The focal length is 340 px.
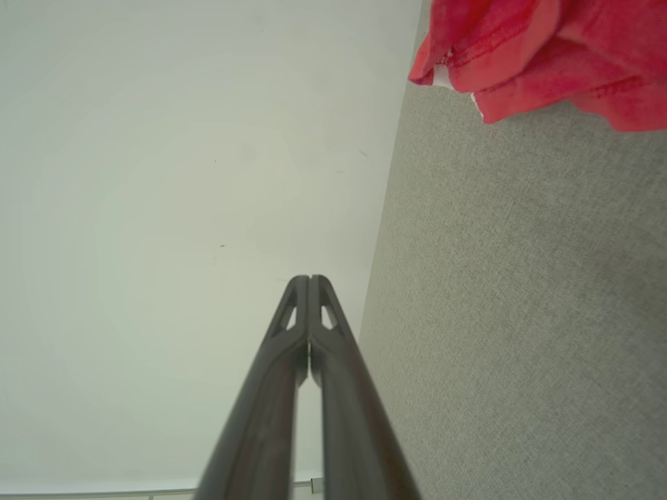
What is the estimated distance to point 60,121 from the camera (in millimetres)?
463

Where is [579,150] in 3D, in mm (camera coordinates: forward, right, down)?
(142, 102, -41)

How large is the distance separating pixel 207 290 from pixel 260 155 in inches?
11.06

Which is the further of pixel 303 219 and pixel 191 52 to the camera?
pixel 303 219

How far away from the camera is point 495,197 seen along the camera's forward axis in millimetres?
195

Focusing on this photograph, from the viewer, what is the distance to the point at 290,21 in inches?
17.50

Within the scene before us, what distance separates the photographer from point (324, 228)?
0.613 meters

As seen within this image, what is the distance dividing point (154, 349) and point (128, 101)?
0.479 meters

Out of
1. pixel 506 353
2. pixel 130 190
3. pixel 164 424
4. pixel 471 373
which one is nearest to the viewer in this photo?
pixel 506 353

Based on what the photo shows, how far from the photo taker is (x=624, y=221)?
0.412 feet

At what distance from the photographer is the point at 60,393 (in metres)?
0.700

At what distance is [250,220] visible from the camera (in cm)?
58.7

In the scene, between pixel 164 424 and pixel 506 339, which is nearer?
pixel 506 339

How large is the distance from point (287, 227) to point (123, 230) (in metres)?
0.276

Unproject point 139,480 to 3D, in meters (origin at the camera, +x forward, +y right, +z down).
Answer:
(0.894, -0.529, 0.629)

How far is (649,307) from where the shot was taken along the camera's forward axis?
118 millimetres

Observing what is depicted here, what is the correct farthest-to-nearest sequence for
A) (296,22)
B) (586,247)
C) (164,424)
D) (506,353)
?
(164,424) → (296,22) → (506,353) → (586,247)

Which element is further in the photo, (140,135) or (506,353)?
(140,135)

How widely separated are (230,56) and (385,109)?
23.4 cm

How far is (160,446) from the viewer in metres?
0.841

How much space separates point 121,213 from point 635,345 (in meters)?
0.625

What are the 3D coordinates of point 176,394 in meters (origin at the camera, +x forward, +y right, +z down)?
(0.762, -0.358, 0.331)

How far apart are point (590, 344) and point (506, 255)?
0.060 metres
